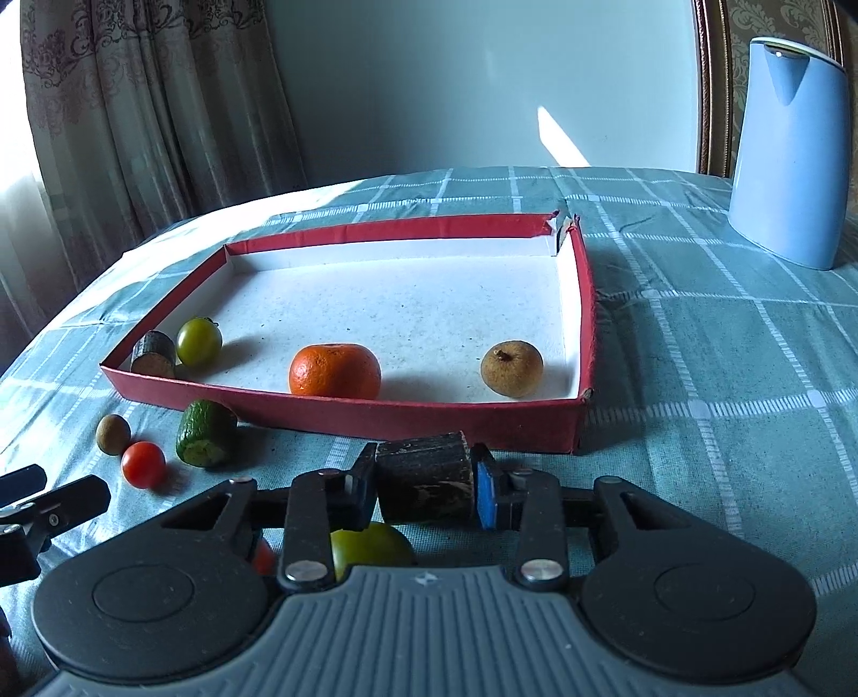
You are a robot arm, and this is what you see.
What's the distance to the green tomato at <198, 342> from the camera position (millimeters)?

237 millimeters, roughly.

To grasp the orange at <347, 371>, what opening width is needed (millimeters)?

Around 25 millimeters, I'd say.

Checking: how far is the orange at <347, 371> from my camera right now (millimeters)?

It's 177 millimeters away.

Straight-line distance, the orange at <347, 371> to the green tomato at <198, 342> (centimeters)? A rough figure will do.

Straight line: 13 centimeters.

